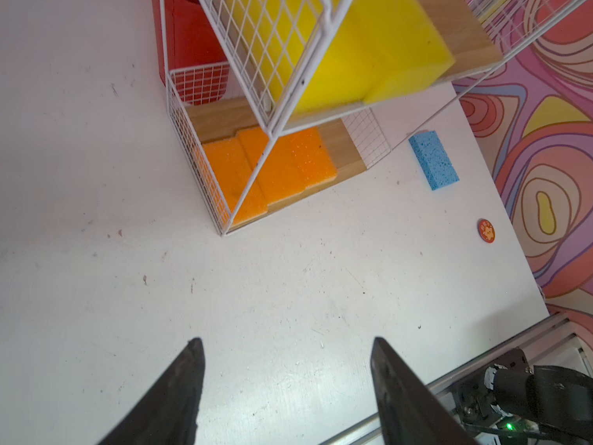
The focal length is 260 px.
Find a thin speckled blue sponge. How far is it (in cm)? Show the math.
Pixel: (427, 146)
Edges: (420, 132), (446, 185)
Size in pixels = √((446 - 420)² + (185 - 132)²) = 59 px
Physical size ≈ 12.1 cm
Distance = focal length × physical size / size in pixels = 260 × 12.1 / 59 = 53.3 cm
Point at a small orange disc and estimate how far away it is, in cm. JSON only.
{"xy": [485, 226], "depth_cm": 58.4}
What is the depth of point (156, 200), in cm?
35.7
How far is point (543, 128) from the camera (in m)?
0.608
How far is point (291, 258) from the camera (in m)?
0.402
